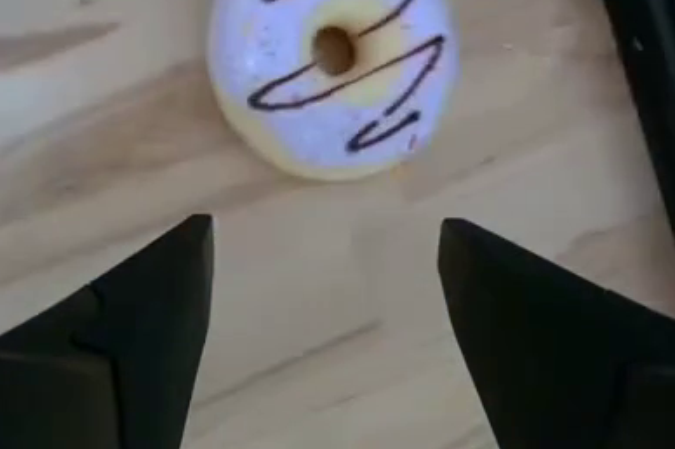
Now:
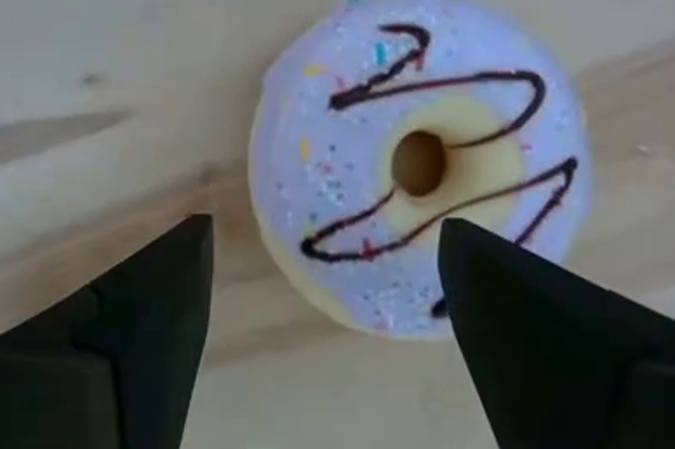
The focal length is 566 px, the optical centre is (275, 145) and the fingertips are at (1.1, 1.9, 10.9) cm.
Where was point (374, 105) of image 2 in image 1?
out of view
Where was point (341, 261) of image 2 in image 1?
[278, 110]
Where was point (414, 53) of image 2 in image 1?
out of view
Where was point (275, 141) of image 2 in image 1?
[225, 28]
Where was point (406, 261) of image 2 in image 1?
[325, 110]
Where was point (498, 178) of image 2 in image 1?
[388, 52]
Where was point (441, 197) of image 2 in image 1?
[351, 73]
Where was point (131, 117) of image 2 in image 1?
[118, 28]
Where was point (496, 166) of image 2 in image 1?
[386, 44]
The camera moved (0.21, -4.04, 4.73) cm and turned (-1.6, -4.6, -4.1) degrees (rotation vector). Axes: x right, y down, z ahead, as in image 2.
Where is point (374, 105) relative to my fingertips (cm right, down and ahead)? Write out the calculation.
In image 1: out of view, so can't triangulate
Depth ~ 12.3 cm
Right of the camera = (x - centre x) * depth / focal length = (374 - 275) * 12.3 / 566 = 2.2 cm
Down from the camera = (y - centre y) * depth / focal length = (105 - 145) * 12.3 / 566 = -0.9 cm
From the fingertips = (right, down, depth) - fingertips = (2.2, -0.9, 12.3) - (1.1, 1.9, 10.9) = (1.1, -2.8, 1.4) cm
Would closing now pinch that exact spot? no
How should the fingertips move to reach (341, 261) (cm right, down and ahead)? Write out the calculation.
In image 1: (278, 110)
Lens distortion: small
Corrected for the turn = (278, 110) rotated by (1.6, 4.6, 4.1) degrees = (327, 96)
Parallax in y = 96 - 261 = -165 px
Pixels from centre = 96 - 145 = -49 px
Depth = (focal length * move down - pixels from centre * move ahead) / parallax = (566 * (-4.04) - (-49) * 4.73) / (-165) = (-2286.64 - (-231.77)) / (-165) = -2054.87 / (-165) = 12.5 cm
Right of the camera = (x - centre x) * depth / focal length = (341 - 275) * 12.5 / 566 = 1.5 cm
Down from the camera = (y - centre y) * depth / focal length = (261 - 145) * 12.5 / 566 = 2.6 cm
From the fingertips = (right, down, depth) - fingertips = (1.5, 2.6, 12.5) - (1.1, 1.9, 10.9) = (0.4, 0.7, 1.6) cm
Would closing now pinch that exact spot? maybe
